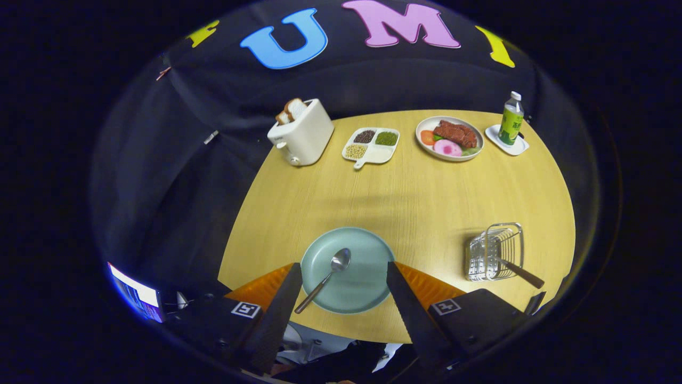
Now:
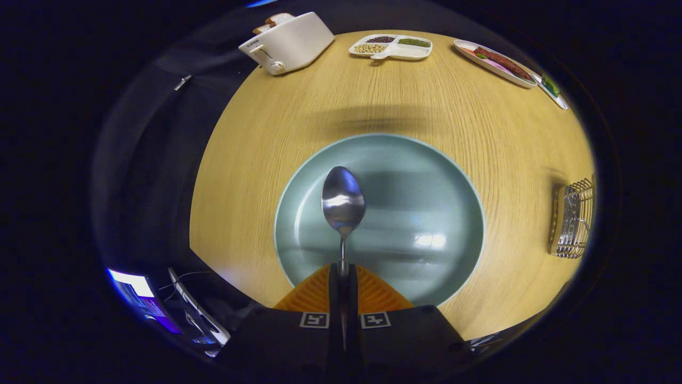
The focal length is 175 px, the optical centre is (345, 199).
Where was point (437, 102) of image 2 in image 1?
[389, 197]
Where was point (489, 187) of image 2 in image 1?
[414, 245]
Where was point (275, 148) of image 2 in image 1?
[298, 224]
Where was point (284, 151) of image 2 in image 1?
[303, 226]
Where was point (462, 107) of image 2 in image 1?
[404, 198]
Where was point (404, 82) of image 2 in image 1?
[372, 184]
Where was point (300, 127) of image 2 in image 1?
[313, 213]
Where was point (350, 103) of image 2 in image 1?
[341, 200]
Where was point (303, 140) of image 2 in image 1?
[315, 221]
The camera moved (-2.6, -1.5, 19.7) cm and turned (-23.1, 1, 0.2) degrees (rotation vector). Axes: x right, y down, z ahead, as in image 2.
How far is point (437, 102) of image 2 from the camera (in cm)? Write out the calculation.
Same point in image 1: (389, 197)
Lens distortion: too large to triangulate
Depth ≈ 17.4 cm
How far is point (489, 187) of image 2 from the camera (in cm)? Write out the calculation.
Same point in image 1: (414, 245)
Lens distortion: too large to triangulate
Depth ≈ 14.5 cm
